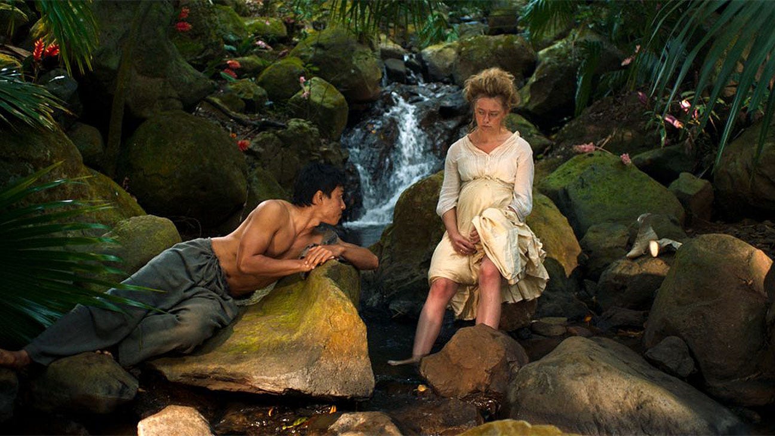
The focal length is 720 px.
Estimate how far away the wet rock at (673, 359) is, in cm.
425.0
